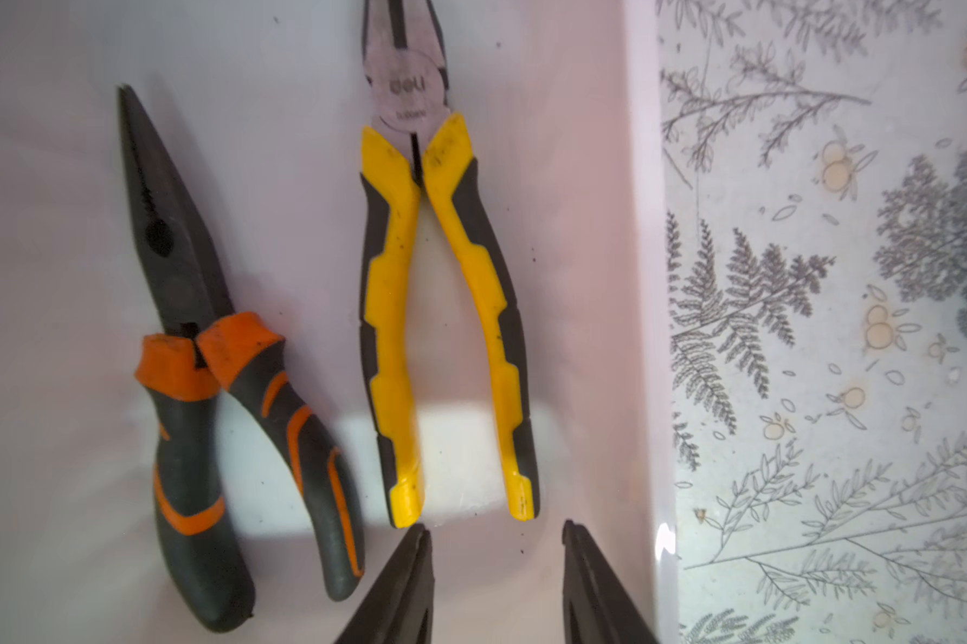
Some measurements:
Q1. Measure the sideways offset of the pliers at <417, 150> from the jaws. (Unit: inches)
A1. left: 1.0 in

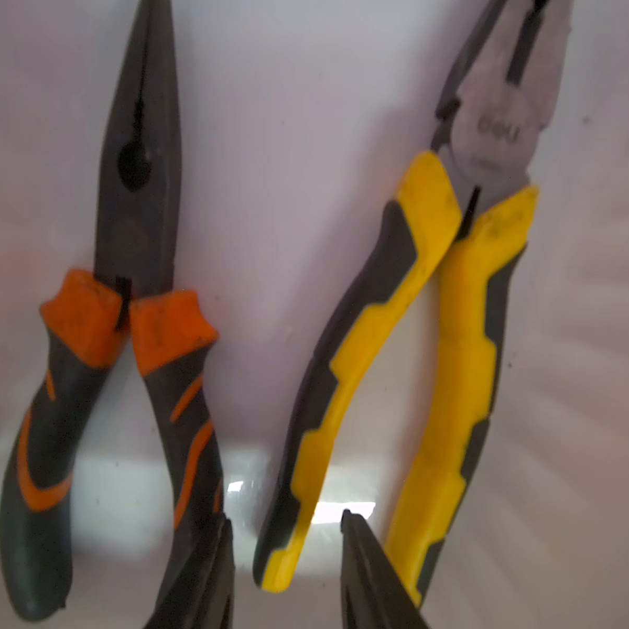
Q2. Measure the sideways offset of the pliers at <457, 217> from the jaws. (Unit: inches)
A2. right: 1.5 in

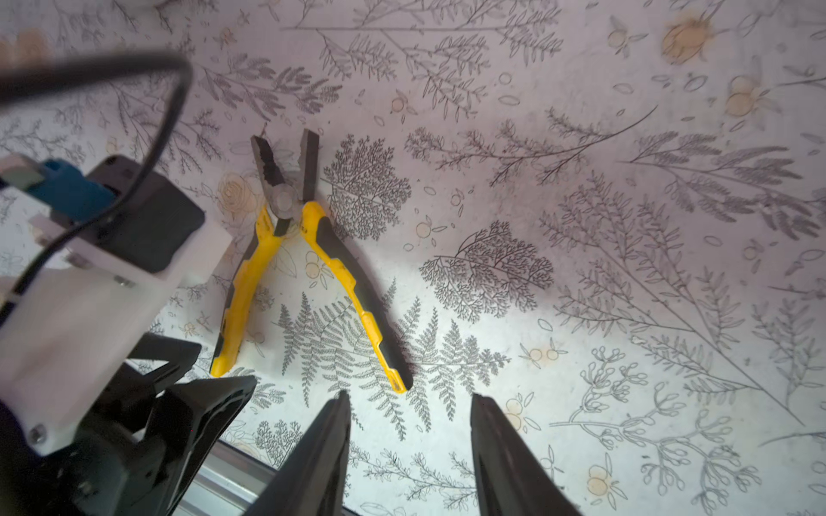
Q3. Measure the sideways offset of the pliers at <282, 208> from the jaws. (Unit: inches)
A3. left: 3.1 in

